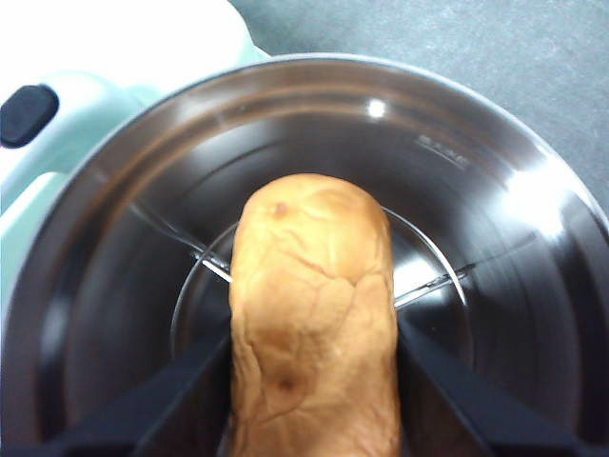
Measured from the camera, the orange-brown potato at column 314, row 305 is 0.10m away.
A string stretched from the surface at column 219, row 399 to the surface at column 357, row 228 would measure 0.05m.
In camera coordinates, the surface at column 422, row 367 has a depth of 0.09m.
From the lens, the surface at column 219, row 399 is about 0.10m away.
